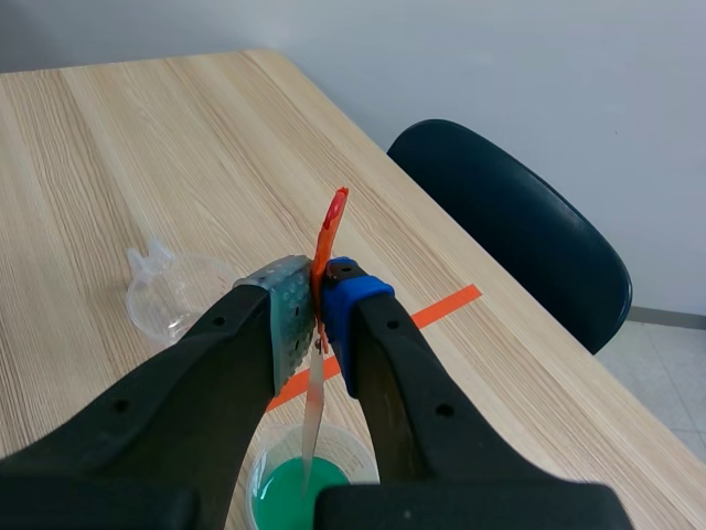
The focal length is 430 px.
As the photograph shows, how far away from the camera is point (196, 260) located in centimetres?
39.6

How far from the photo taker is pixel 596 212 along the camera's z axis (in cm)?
116.7

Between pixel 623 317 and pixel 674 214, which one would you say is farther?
pixel 674 214

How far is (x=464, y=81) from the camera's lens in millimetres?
899

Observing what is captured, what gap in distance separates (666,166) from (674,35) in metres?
0.336

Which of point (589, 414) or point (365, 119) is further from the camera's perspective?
point (365, 119)

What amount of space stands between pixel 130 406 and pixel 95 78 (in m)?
0.803

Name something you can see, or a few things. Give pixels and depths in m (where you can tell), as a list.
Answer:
- clip (330,228)
- green liquid (290,496): 0.342 m
- strip (316,415)

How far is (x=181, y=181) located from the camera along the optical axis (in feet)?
1.893

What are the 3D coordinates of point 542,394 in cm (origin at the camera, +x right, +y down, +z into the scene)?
(20.0, 14.5, 47.2)

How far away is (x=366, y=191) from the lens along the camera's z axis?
0.637 metres

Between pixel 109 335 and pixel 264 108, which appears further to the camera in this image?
pixel 264 108

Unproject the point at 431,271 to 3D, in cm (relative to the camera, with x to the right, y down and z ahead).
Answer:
(9.2, 1.1, 55.9)

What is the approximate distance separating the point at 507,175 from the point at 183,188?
0.452m

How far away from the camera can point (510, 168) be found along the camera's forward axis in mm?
627

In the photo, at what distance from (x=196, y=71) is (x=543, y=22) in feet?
2.135

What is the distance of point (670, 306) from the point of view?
147.7 cm

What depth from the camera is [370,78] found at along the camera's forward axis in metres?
0.900
